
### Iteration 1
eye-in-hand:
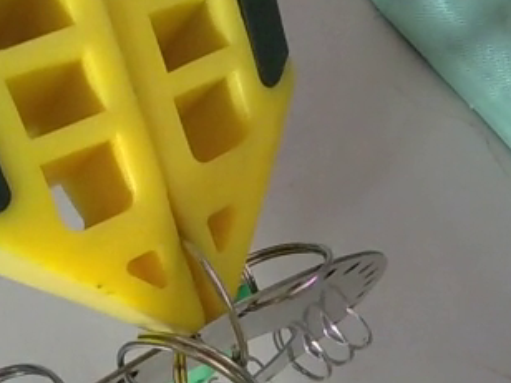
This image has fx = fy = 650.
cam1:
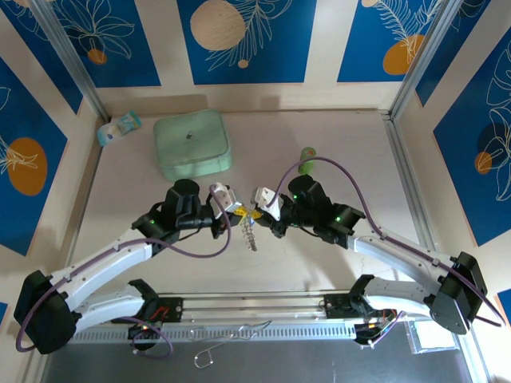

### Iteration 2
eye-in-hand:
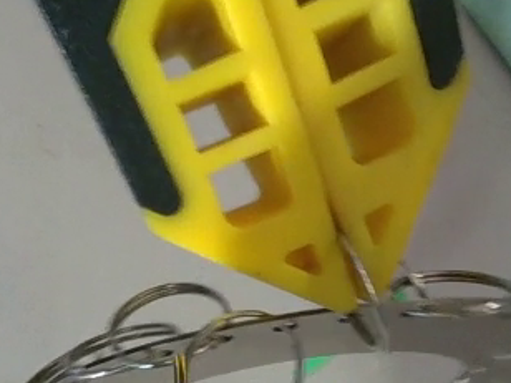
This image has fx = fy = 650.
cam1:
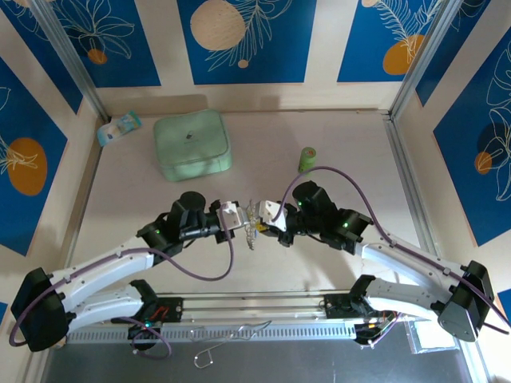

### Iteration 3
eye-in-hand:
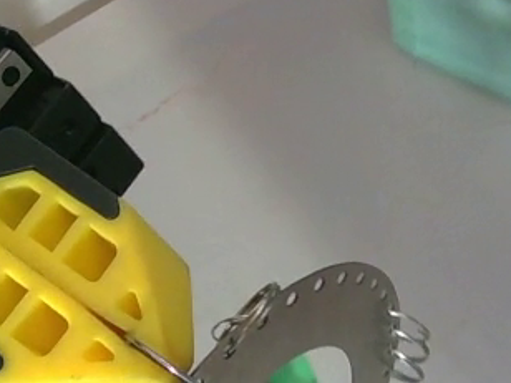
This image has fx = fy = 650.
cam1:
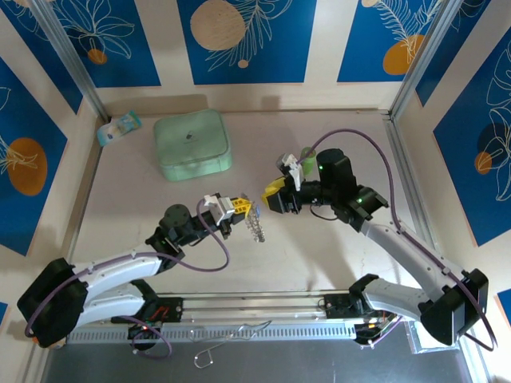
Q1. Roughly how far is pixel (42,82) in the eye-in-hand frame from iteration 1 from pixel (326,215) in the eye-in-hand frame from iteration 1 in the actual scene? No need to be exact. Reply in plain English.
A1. Around 11 in.

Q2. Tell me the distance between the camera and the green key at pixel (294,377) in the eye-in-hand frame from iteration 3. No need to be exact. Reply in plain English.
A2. The camera is 7 in from the green key at pixel (294,377) in the eye-in-hand frame from iteration 3.

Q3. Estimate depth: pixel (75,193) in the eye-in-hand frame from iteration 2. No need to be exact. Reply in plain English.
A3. I'd estimate 12 in.

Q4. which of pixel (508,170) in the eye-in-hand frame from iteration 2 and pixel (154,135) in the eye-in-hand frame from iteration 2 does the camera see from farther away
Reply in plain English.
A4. Probably pixel (508,170) in the eye-in-hand frame from iteration 2.

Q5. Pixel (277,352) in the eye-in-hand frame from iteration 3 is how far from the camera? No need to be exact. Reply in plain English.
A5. It's about 6 in away.

